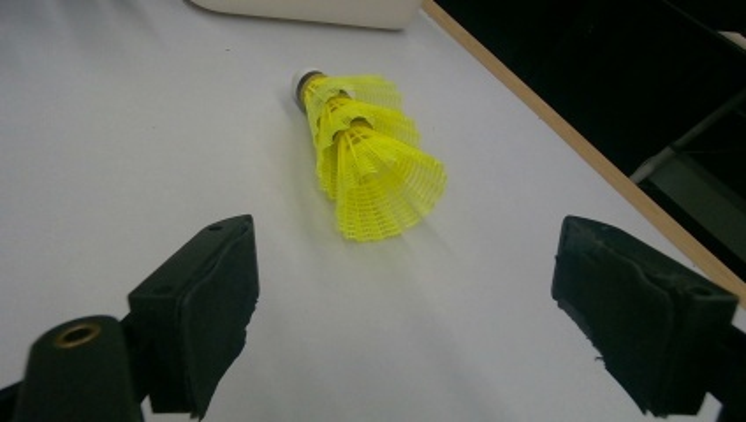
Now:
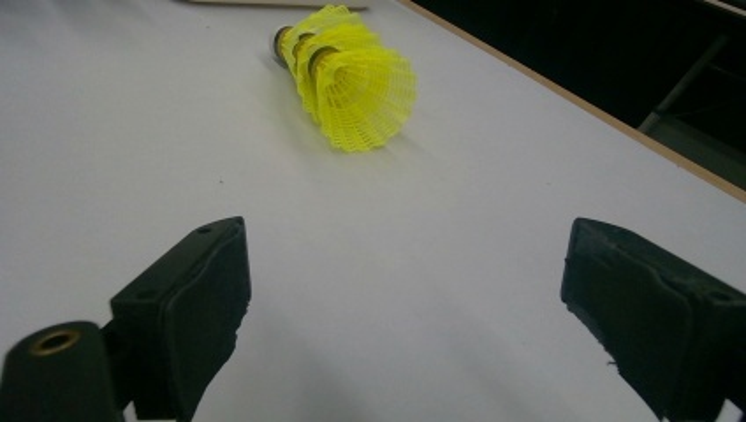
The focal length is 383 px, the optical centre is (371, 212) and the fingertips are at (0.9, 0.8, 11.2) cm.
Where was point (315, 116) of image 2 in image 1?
[331, 194]
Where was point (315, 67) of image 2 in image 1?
[340, 138]
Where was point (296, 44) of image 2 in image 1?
[325, 101]
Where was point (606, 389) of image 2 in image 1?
out of view
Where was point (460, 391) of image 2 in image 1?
out of view
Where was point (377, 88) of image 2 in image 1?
[402, 172]
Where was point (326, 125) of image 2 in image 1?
[341, 208]
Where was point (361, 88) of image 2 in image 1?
[385, 168]
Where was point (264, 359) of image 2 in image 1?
out of view
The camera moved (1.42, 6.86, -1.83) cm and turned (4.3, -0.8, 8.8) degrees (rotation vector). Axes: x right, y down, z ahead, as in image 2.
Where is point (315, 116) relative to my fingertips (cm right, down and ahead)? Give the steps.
Match in image 1: (331, 194)
Lens distortion: small
Without the rotation = (331, 194) rotated by (-4.3, 0.8, -8.8) degrees = (336, 229)
Disparity in y = 229 - 116 = 113 px
Pixels from centre = 229 - 212 = 17 px
Depth = (focal length * move down - pixels from centre * move ahead) / disparity = (383 * 6.86 - 17 * (-1.83)) / 113 = (2627.38 - (-31.11)) / 113 = 2658.49 / 113 = 23.5 cm
Right of the camera = (x - centre x) * depth / focal length = (315 - 371) * 23.5 / 383 = -3.4 cm
Down from the camera = (y - centre y) * depth / focal length = (116 - 212) * 23.5 / 383 = -5.9 cm
From the fingertips = (right, down, depth) - fingertips = (-3.4, -5.9, 23.5) - (0.9, 0.8, 11.2) = (-4.3, -6.7, 12.3) cm
Between the fingers? no
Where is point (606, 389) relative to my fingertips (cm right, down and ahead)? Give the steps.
Match in image 1: out of view, so can't triangulate
Depth by eye ≈ 16.2 cm
Right of the camera = (x - centre x) * depth / focal length = (606 - 371) * 16.2 / 383 = 9.9 cm
Down from the camera = (y - centre y) * depth / focal length = (389 - 212) * 16.2 / 383 = 7.5 cm
From the fingertips = (right, down, depth) - fingertips = (9.9, 7.5, 16.2) - (0.9, 0.8, 11.2) = (9.0, 6.7, 5.0) cm
Between the fingers? no
